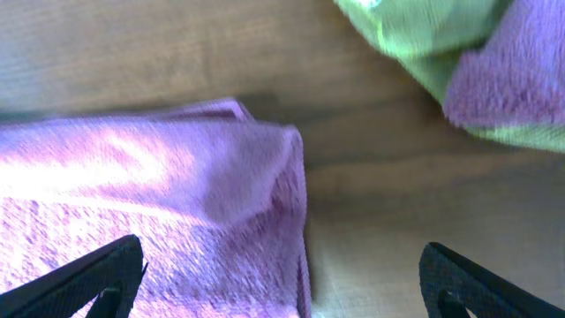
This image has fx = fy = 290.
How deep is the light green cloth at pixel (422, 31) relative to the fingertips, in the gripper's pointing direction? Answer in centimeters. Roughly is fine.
about 8 centimeters
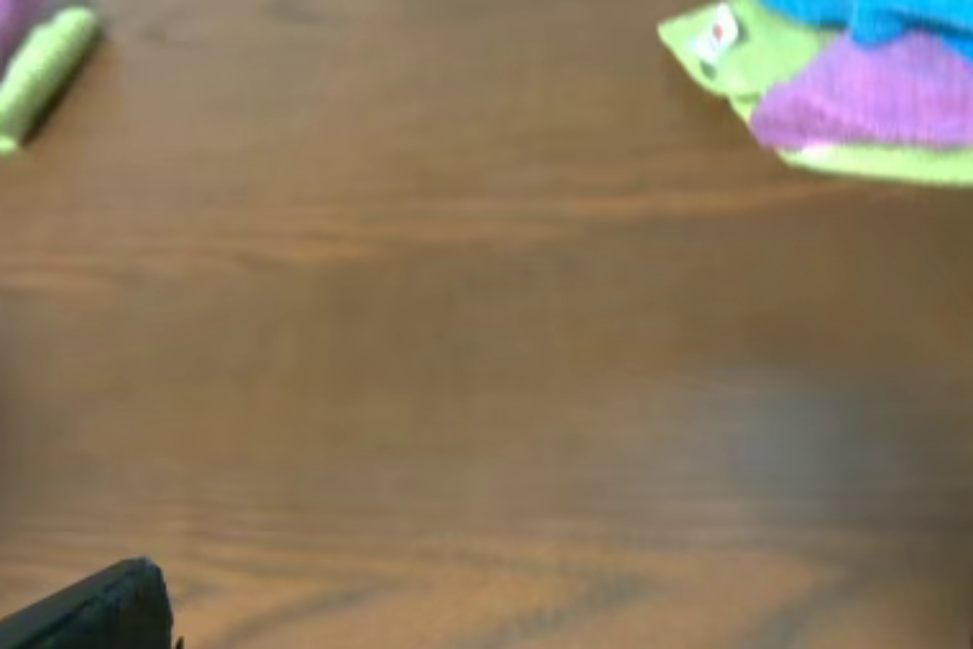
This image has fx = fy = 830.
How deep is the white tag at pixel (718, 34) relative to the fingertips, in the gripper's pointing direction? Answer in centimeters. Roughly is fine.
about 40 centimeters
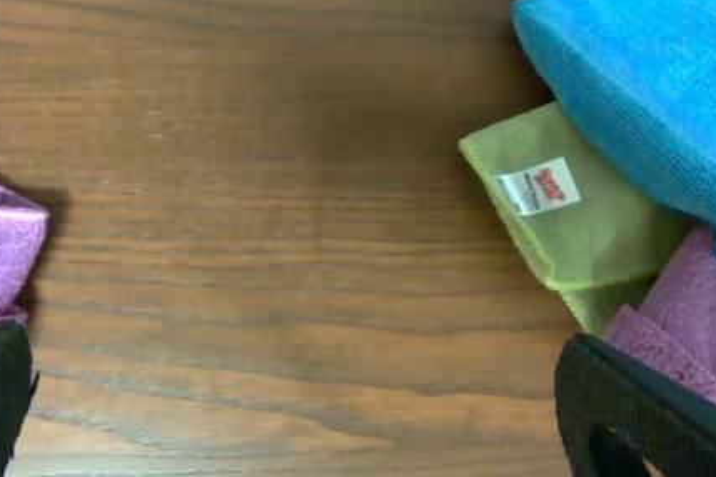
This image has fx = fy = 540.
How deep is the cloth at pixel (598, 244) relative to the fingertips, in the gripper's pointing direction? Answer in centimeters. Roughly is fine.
about 14 centimeters
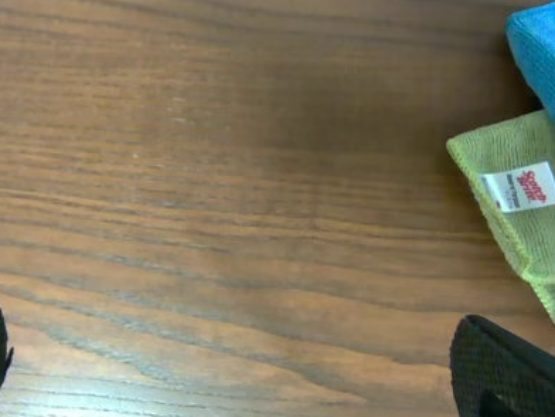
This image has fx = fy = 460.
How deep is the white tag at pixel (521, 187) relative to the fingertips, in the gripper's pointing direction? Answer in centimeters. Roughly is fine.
about 13 centimeters
